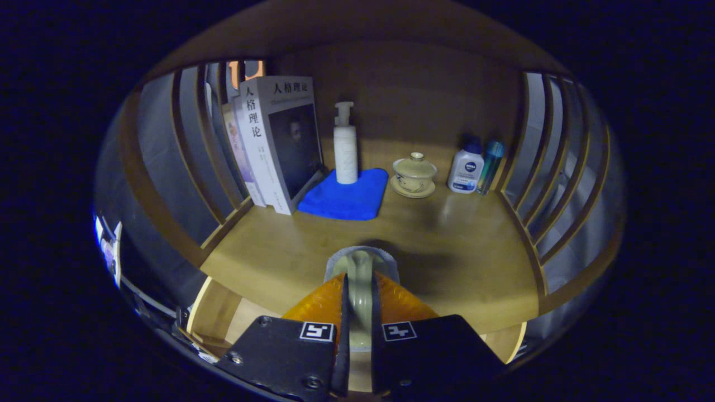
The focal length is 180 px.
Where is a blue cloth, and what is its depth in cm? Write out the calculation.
Position in the image: (338, 201)
Edge pixels: (306, 194), (383, 194)
Size in pixels = 383 − 306 = 77 px
Physical size ≈ 13.7 cm
Depth = focal length × physical size ÷ size in pixels = 180 × 13.7 ÷ 77 = 32.0 cm
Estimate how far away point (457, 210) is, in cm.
30.3
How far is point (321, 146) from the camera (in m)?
0.372
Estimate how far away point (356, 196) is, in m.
0.310
